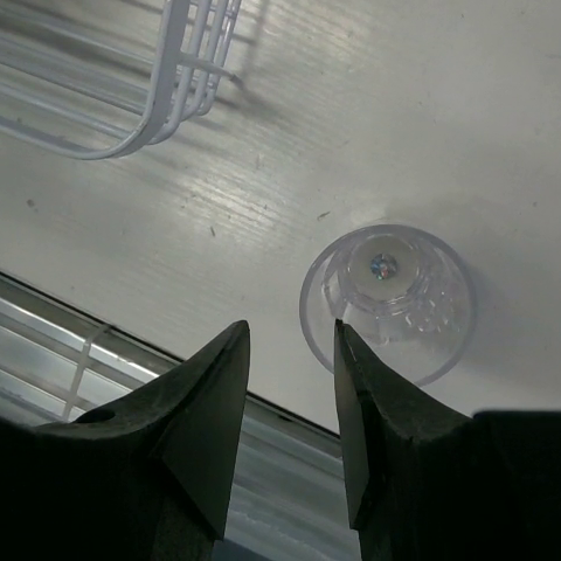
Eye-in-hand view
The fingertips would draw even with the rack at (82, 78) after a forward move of 14.1 cm.
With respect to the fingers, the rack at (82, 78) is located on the left.
